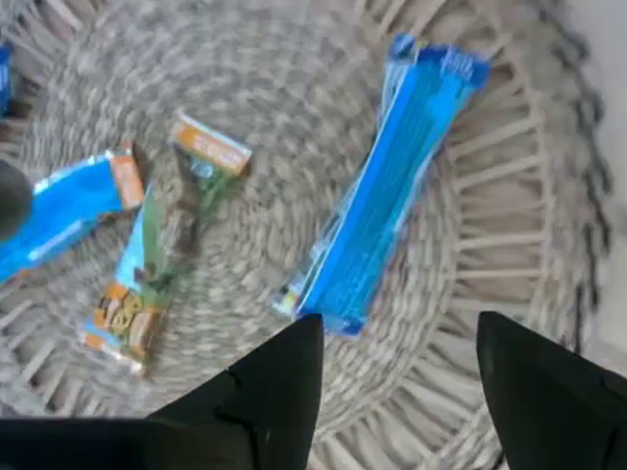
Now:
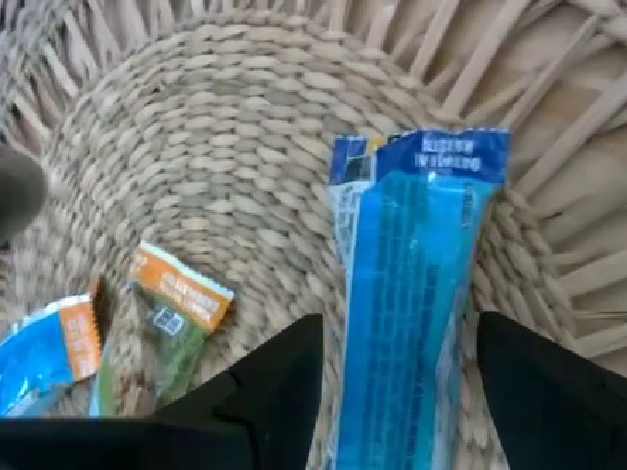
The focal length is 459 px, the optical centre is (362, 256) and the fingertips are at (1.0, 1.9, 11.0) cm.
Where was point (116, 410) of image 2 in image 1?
[161, 227]
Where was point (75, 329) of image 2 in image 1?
[123, 173]
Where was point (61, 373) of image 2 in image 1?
[112, 203]
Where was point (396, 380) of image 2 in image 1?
[384, 196]
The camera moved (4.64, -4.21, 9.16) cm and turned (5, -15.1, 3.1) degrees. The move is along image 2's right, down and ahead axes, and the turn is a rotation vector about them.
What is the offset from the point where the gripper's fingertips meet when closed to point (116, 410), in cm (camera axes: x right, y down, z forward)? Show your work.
In image 1: (161, 227)
Lens distortion: small
With the camera's turn undone = (161, 227) rotated by (-5, 15.1, -3.1) degrees = (293, 275)
Disparity in x = 293 - 116 = 177 px
Pixels from centre = 293 - 362 = -69 px
Depth = (focal length × move right - pixels from centre × move ahead) / disparity = (459 × 4.64 - (-69) × 9.16) / 177 = (2129.76 - (-632.04)) / 177 = 2761.8 / 177 = 15.6 cm
Right of the camera ≈ -8.5 cm
Down from the camera ≈ 5.3 cm
Offset = (right, down, depth) - fingertips = (-8.5, 5.3, 15.6) - (1.0, 1.9, 11.0) = (-9.5, 3.4, 4.6) cm
Is that point where the fingertips would close? no
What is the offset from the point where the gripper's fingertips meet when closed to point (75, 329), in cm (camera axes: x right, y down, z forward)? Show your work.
In image 1: (123, 173)
Lens distortion: small
With the camera's turn undone = (123, 173) rotated by (-5, 15.1, -3.1) degrees = (260, 228)
Disparity in x = 260 - 75 = 185 px
Pixels from centre = 260 - 362 = -102 px
Depth = (focal length × move right - pixels from centre × move ahead) / disparity = (459 × 4.64 - (-102) × 9.16) / 185 = (2129.76 - (-934.32)) / 185 = 3064.08 / 185 = 16.6 cm
Right of the camera = (x - centre x) × depth / focal length = (75 - 362) × 16.6 / 459 = -10.4 cm
Down from the camera = (y - centre y) × depth / focal length = (329 - 256) × 16.6 / 459 = 2.6 cm
Offset = (right, down, depth) - fingertips = (-10.4, 2.6, 16.6) - (1.0, 1.9, 11.0) = (-11.4, 0.7, 5.6) cm
Is that point where the fingertips would close? no
